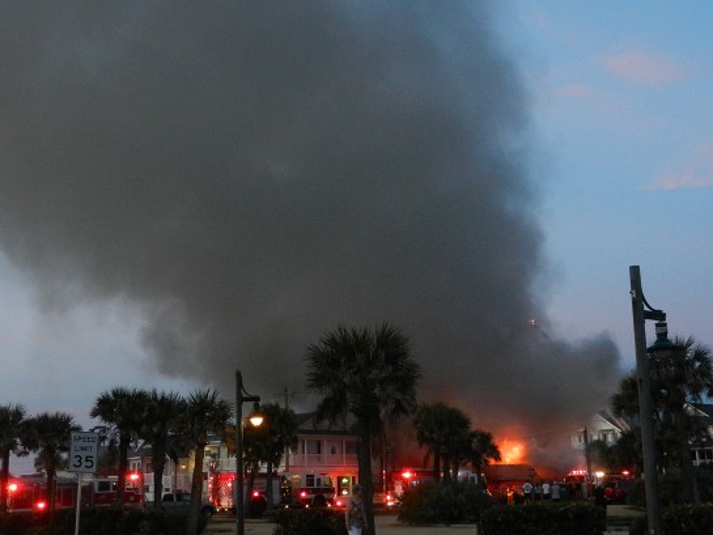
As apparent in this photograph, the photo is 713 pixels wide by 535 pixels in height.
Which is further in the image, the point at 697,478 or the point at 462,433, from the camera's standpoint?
the point at 462,433

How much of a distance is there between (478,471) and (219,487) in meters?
20.2

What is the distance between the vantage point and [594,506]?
64.8 feet

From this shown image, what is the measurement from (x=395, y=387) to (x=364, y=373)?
3.49 feet

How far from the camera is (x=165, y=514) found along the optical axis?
3132 cm

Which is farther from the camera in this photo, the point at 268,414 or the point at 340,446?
the point at 340,446

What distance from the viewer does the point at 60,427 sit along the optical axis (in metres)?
52.6

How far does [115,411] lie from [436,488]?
59.7 feet

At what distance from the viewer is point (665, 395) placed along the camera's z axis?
42867mm

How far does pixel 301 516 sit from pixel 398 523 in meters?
16.5

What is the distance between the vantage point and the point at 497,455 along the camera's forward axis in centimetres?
7370

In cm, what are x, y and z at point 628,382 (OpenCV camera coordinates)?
(1514, 642, 4809)

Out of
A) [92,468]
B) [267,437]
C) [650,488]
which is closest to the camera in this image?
[650,488]

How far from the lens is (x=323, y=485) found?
65.7m

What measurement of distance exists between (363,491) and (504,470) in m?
51.9

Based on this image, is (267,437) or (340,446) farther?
(340,446)

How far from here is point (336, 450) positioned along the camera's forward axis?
7942 centimetres

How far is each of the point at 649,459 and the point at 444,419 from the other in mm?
50980

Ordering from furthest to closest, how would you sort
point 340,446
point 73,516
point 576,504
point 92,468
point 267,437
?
point 340,446 → point 267,437 → point 73,516 → point 92,468 → point 576,504

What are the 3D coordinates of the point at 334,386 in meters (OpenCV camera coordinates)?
(-0.65, 3.49, 25.46)

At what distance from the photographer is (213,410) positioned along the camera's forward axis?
30.8m

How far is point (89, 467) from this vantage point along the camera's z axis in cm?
2746

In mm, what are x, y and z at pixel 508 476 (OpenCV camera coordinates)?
(12896, 17804, 73559)
